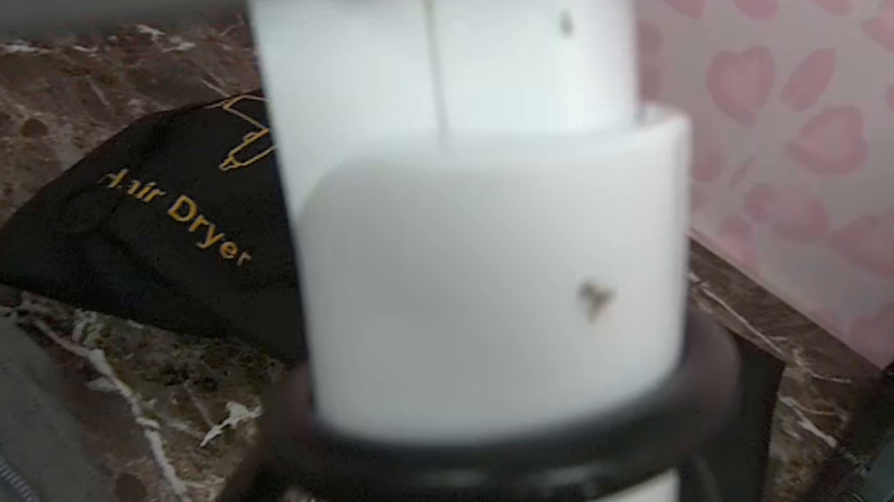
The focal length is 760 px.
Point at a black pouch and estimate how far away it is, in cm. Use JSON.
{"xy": [156, 237], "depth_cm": 38.7}
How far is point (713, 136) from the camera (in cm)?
68.2
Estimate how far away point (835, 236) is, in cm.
67.8
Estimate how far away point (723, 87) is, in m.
0.658
